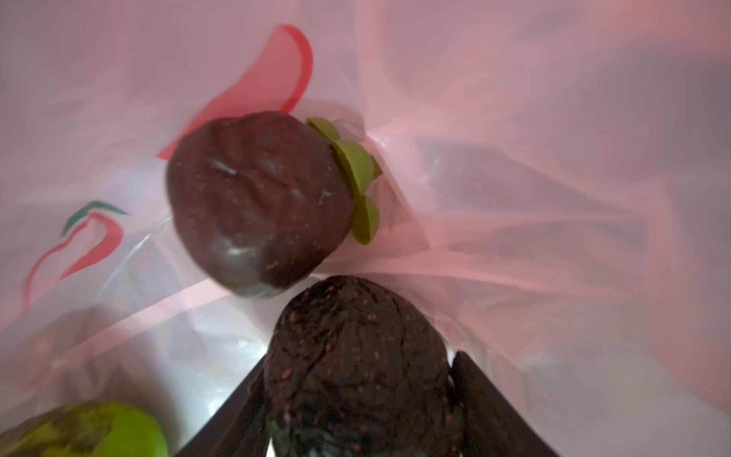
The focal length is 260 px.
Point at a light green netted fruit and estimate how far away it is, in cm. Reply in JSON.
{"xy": [92, 429], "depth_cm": 10.4}
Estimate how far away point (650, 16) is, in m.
0.115
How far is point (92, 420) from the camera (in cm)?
10.7
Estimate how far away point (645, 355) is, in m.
0.123
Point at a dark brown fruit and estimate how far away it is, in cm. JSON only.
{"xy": [359, 387], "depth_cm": 6.6}
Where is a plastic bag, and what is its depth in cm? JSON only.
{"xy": [539, 118], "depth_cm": 11.8}
